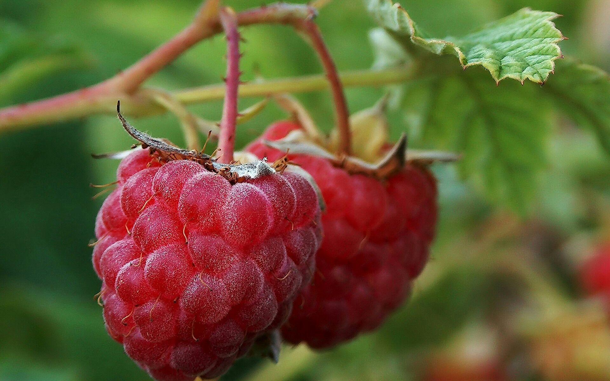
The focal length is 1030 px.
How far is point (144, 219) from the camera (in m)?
0.08
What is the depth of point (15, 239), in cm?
16.3
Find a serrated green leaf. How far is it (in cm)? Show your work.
Pixel: (484, 130)
Edges: (415, 82), (539, 172)
Span in the image = √((539 − 415)² + (172 − 82)²) = 153 px
Physical span ≈ 1.7 cm
Distance = focal length × physical span / span in the image = 1030 × 1.7 / 153 = 11.4 cm
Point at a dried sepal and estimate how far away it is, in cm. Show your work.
Pixel: (198, 157)
Edges: (122, 126), (282, 170)
Span in the image = √((282 − 122)² + (170 − 126)²) = 166 px
Physical span ≈ 1.3 cm
Distance = focal length × physical span / span in the image = 1030 × 1.3 / 166 = 8.1 cm
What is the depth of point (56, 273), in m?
0.17
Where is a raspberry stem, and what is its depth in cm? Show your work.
Pixel: (230, 86)
Edges: (227, 162), (232, 10)
Span in the image = √((232 − 227)² + (162 − 10)²) = 152 px
Physical span ≈ 1.3 cm
Distance = focal length × physical span / span in the image = 1030 × 1.3 / 152 = 8.8 cm
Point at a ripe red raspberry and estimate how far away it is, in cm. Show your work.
Pixel: (359, 246)
Edges: (343, 341), (372, 178)
Span in the image = √((372 − 343)² + (341 − 178)²) = 166 px
Physical span ≈ 1.5 cm
Distance = focal length × physical span / span in the image = 1030 × 1.5 / 166 = 9.3 cm
